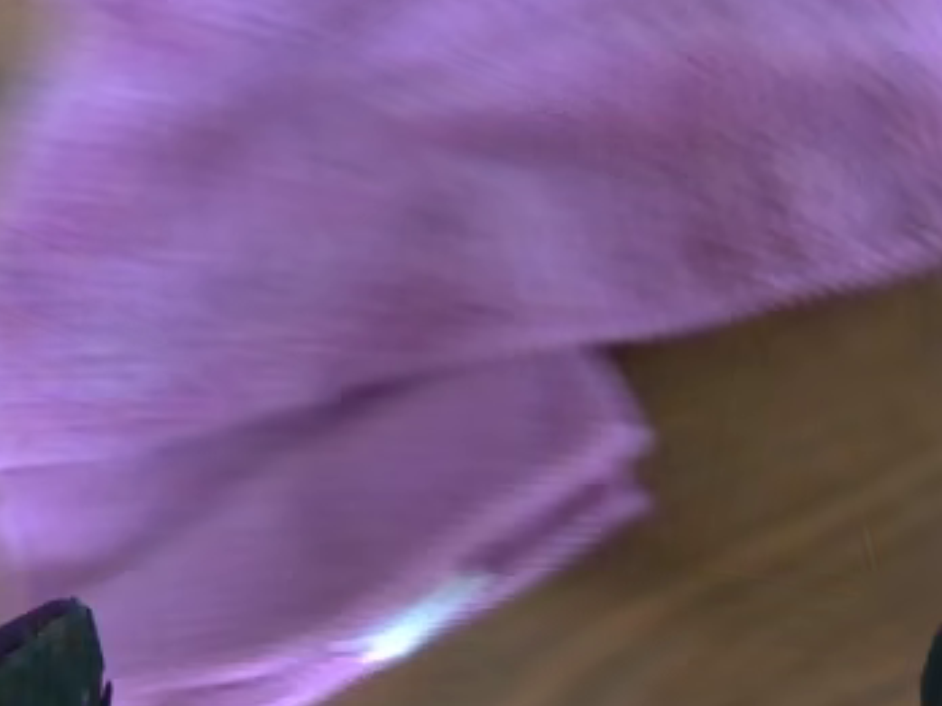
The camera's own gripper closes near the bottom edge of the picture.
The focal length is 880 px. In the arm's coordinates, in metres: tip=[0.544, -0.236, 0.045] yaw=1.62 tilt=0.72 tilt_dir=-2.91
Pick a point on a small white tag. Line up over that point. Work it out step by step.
Small white tag: at (410, 631)
Going straight down, the gripper lands at: (553, 661)
Error right in the image ≈ -0.024 m
Error up in the image ≈ 0.005 m
Image right, in the arm's axes = (cos(yaw), sin(yaw)) = (cos(1.62), sin(1.62)) = (-0.049, 0.999)
Image up, in the arm's axes = (-sin(yaw), cos(yaw)) = (-0.999, -0.049)
Move = error right × image right + error up × image up = -0.024 × (-0.049, 0.999) + 0.005 × (-0.999, -0.049) = (-0.004, -0.024) m
Target = tip + move = (0.544, -0.236) + (-0.004, -0.024) = (0.540, -0.260) m
Distance to move = √((-0.004)² + (-0.024)²) = 0.024 m
Lined up before the move (within 0.02 m)? 0.024 ≥ 0.02, so no
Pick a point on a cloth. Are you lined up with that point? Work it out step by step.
Cloth: at (450, 131)
Going straight down, the gripper lands at: (553, 661)
Error right in the image ≈ -0.018 m
Error up in the image ≈ 0.095 m
Image right, in the arm's axes = (cos(yaw), sin(yaw)) = (cos(1.62), sin(1.62)) = (-0.049, 0.999)
Image up, in the arm's axes = (-sin(yaw), cos(yaw)) = (-0.999, -0.049)
Move = error right × image right + error up × image up = -0.018 × (-0.049, 0.999) + 0.095 × (-0.999, -0.049) = (-0.094, -0.023) m
Target = tip + move = (0.544, -0.236) + (-0.094, -0.023) = (0.450, -0.259) m
Distance to move = √((-0.094)² + (-0.023)²) = 0.097 m
Lined up (within 0.02 m)? 0.097 ≥ 0.02, so no
